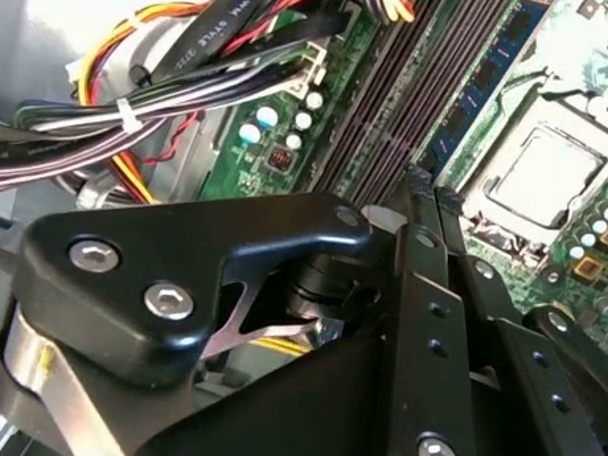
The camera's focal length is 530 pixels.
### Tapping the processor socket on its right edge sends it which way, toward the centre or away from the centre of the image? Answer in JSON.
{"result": "toward the centre"}

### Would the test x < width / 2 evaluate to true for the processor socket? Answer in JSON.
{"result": "no"}

